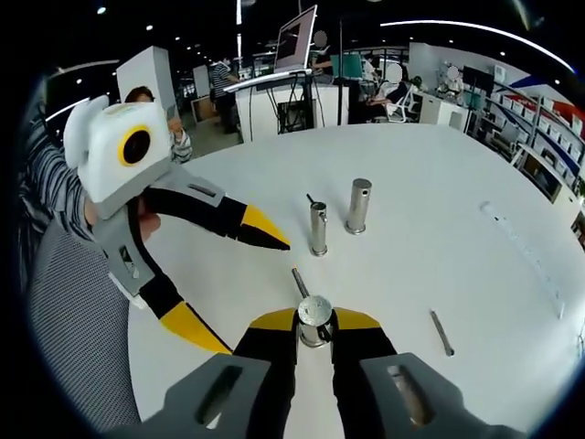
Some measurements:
How far back from the lens is the cotter pin near (297, 279)? Report lengths in centimetres. Round it. Format: JSON
Answer: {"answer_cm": 18}
Looking at this photo, what's the depth of point (377, 144)? Report lengths in centimetres. Round it. Format: JSON
Answer: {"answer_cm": 42}
Does point (245, 65) or point (388, 239) sit farther from the camera? Format: JSON
Answer: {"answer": "point (245, 65)"}
If you measured straight from the cotter pin near (297, 279) to point (201, 83) with a ruler, what would you get? Report lengths in centimetres. Round it. Format: JSON
Answer: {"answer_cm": 498}
